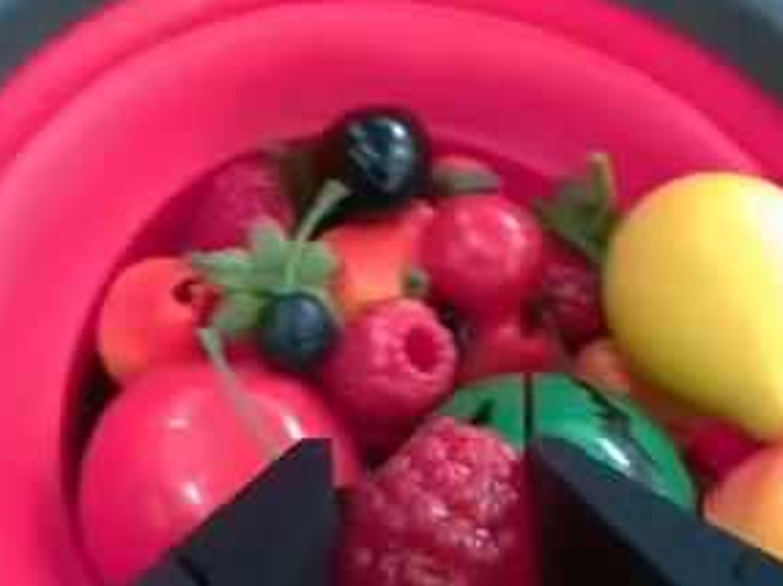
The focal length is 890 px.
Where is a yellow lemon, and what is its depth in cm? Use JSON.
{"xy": [729, 299], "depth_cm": 15.4}
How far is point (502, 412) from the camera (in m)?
0.152
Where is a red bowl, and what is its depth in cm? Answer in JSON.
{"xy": [272, 39], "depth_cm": 19.3}
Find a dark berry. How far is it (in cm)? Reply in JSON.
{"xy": [297, 321], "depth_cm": 16.6}
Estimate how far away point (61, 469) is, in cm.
17.4
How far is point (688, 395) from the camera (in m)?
0.160
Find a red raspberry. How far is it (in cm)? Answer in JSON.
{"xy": [436, 554], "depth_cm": 9.4}
